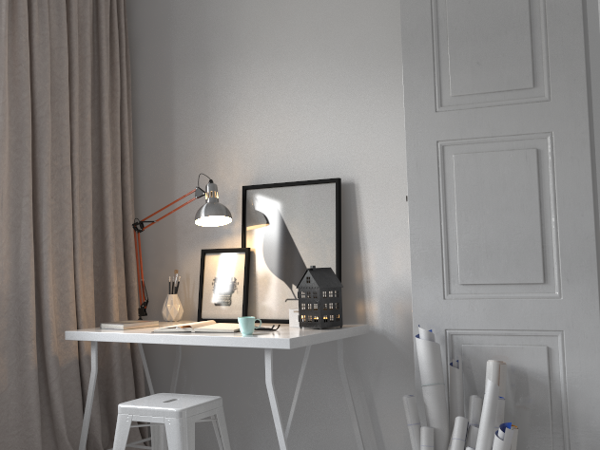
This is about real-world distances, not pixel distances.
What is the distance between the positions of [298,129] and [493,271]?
1086mm

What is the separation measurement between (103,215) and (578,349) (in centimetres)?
215

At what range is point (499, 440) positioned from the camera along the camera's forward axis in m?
2.85

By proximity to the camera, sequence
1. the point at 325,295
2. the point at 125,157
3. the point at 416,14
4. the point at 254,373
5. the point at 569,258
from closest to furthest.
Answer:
the point at 569,258, the point at 416,14, the point at 325,295, the point at 254,373, the point at 125,157

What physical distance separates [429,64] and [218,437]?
1.67 metres

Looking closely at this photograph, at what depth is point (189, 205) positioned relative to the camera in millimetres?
4026

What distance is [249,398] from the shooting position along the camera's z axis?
3834 millimetres

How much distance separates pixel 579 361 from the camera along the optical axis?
307 centimetres

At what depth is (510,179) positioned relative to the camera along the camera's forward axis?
3168 mm

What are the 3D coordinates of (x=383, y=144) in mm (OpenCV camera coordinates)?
(347, -335, 3529)

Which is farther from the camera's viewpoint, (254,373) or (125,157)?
(125,157)

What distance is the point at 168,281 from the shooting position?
4078mm

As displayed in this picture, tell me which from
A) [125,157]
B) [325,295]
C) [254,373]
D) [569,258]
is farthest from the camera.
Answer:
[125,157]

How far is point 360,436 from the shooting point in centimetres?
347

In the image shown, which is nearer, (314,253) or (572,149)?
(572,149)

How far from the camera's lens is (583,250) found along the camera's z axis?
3073 mm

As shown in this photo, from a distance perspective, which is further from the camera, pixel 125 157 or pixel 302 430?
pixel 125 157

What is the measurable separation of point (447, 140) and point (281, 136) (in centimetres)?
83

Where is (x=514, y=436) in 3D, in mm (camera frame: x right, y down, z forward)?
(727, 717, 2941)

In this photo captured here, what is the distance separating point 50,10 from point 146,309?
58.9 inches

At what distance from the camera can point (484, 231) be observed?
320cm

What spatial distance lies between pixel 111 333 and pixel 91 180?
86cm

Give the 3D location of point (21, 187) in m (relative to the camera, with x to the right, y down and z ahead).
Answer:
(-1.19, -0.16, 3.53)
